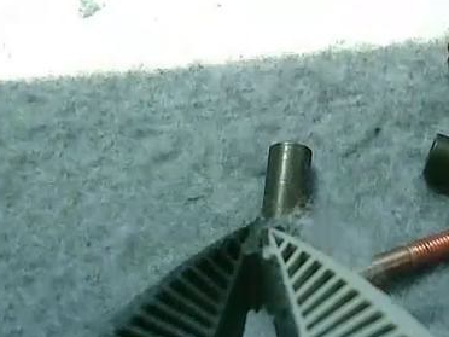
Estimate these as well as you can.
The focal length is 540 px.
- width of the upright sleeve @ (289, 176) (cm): 2
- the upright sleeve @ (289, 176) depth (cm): 22
